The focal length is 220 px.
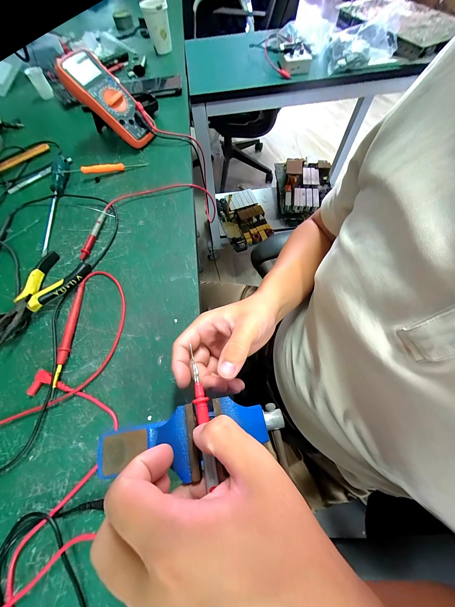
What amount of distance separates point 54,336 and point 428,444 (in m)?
0.428

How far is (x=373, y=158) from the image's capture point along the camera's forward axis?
21.0 cm

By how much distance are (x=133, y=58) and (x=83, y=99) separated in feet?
1.316

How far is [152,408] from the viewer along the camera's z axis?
0.265 metres

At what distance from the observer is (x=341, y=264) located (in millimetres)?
243

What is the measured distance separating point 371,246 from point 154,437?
0.863 feet

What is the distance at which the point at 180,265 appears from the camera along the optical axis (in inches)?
13.69

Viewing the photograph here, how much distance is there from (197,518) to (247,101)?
81.8 centimetres

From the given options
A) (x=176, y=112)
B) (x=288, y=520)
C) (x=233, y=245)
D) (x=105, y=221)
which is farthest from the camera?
(x=233, y=245)

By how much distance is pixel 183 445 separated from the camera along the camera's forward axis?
16.9 cm

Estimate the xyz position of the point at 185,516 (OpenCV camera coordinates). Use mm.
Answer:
(-20, 100, 104)

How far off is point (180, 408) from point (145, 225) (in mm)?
324

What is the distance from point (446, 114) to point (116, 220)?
426 millimetres

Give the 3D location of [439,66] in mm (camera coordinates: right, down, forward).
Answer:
(167, -186, 174)

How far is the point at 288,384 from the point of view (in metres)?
0.343

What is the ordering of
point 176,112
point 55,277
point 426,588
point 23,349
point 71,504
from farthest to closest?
point 176,112, point 55,277, point 23,349, point 71,504, point 426,588

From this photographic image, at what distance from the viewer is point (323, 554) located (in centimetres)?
10.4

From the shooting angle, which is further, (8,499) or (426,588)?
(8,499)

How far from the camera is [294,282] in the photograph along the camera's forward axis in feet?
0.997

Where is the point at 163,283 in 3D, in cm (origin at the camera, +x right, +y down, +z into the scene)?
(-9.8, -3.1, 33.6)

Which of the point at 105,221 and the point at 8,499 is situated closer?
the point at 8,499

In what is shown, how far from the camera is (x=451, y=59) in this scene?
0.169m
